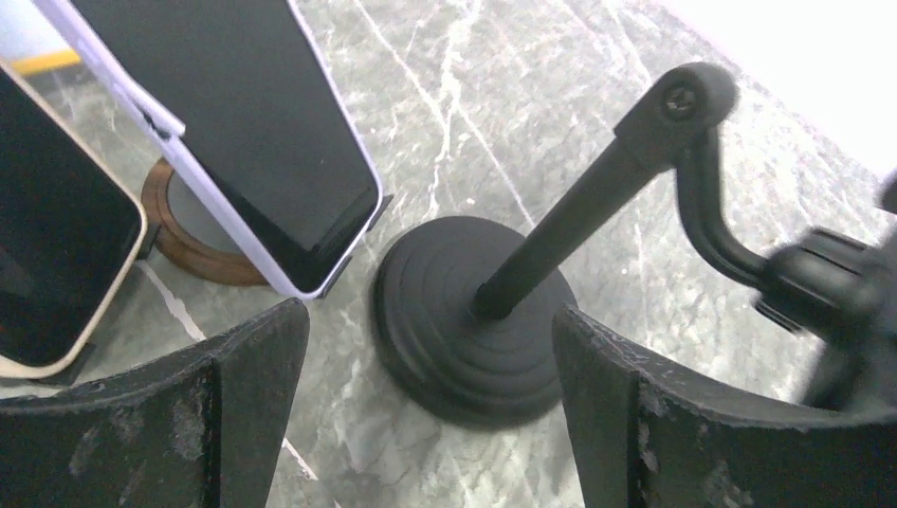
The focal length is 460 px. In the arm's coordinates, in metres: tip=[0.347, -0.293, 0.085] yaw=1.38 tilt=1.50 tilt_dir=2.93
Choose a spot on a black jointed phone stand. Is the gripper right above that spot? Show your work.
Black jointed phone stand: pixel (472, 290)
Going straight down, the gripper lands at: (386, 384)
Error right in the image ≈ 0.035 m
Error up in the image ≈ 0.045 m
Image right, in the arm's axes = (cos(yaw), sin(yaw)) = (cos(1.38), sin(1.38)) = (0.190, 0.982)
Image up, in the arm's axes = (-sin(yaw), cos(yaw)) = (-0.982, 0.190)
Move = error right · image right + error up · image up = 0.035 · (0.190, 0.982) + 0.045 · (-0.982, 0.190) = (-0.038, 0.043) m
New position = tip + move = (0.347, -0.293) + (-0.038, 0.043) = (0.309, -0.250) m
Distance to move = √((-0.038)² + 0.043²) = 0.057 m
Lined up (within 0.02 m)? 0.057 ≥ 0.02, so no
